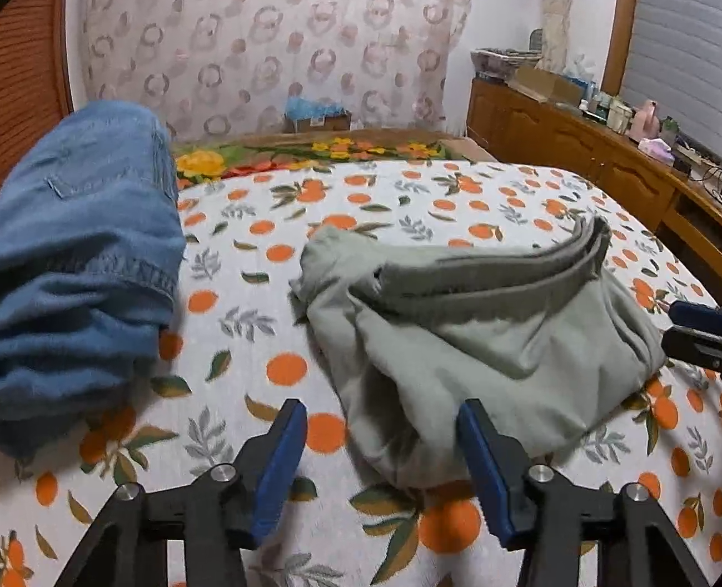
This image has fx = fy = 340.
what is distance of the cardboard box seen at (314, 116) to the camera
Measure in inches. roughly 66.7in
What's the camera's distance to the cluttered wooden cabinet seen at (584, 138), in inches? roughly 48.1in
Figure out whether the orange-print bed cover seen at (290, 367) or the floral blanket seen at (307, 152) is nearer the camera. the orange-print bed cover
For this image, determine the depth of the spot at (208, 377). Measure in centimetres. roughly 16.7cm
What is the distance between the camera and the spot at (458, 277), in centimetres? roughly 14.0cm
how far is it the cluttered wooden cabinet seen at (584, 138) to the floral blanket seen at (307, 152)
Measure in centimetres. roughly 122.4cm
